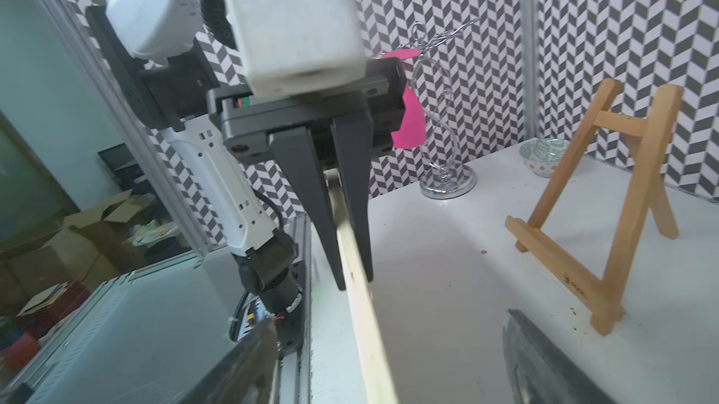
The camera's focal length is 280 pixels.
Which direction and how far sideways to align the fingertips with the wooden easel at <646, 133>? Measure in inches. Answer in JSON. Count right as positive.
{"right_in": 11.7}
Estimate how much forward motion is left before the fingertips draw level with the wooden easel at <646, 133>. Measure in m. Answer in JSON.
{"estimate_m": 0.218}
